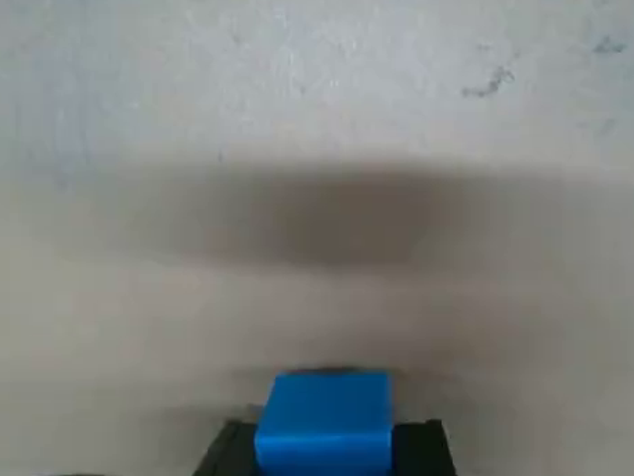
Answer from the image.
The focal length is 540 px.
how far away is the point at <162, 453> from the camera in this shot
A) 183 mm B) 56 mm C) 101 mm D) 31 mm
A
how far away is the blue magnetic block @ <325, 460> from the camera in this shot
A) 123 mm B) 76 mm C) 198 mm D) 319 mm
A
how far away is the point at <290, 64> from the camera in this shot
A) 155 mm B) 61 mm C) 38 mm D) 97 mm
A
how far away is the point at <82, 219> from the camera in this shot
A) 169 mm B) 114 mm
A
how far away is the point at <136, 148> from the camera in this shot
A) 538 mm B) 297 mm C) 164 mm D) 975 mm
C
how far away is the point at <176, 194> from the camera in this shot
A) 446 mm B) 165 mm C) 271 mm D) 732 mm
B
